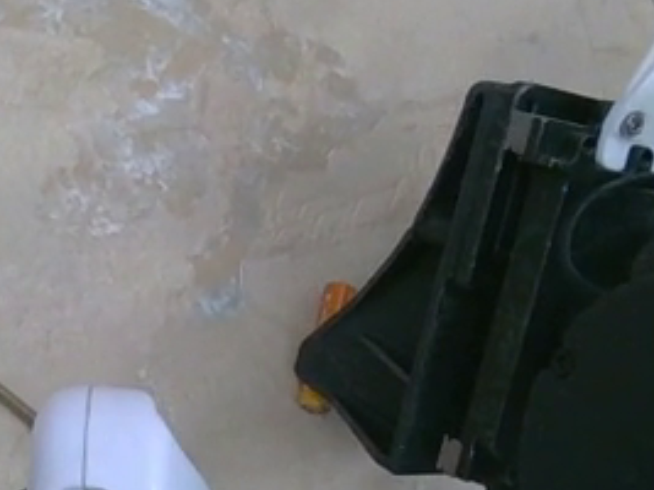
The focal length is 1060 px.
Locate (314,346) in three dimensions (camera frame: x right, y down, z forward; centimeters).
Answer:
(-0.5, 3.1, 32.0)

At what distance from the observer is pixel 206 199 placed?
1.133 ft

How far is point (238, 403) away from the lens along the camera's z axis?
33.4 centimetres

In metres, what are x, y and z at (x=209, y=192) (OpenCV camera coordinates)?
(-0.039, -0.017, 0.346)

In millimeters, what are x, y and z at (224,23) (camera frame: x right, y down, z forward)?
(-36, -74, 363)

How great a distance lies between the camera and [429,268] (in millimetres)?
285

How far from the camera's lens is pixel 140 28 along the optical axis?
0.35m

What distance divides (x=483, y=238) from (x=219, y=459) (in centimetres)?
12.2

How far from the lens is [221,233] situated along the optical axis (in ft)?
1.13

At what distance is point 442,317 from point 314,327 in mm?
99

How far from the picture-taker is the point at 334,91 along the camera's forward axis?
378mm

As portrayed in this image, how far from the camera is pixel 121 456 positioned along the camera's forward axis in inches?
4.13

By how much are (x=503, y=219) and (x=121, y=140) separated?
136 mm

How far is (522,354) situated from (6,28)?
0.624 ft

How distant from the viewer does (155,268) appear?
33.1 cm

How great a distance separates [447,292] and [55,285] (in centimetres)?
12.4

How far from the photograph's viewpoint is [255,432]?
13.19 inches

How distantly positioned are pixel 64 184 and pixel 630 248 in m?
0.17
